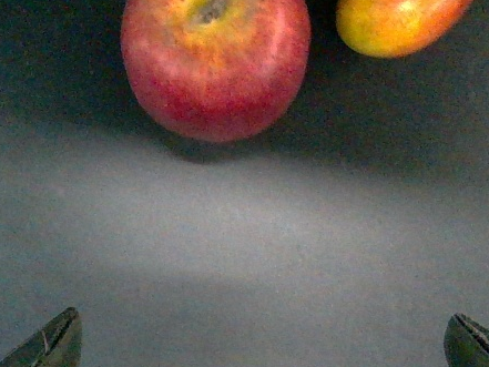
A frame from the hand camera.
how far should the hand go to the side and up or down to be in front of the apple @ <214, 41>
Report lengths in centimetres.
left: 1.2 cm and up: 4.9 cm

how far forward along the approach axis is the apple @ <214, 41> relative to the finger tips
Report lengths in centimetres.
9.2 cm

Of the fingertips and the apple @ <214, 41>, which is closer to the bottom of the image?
the fingertips

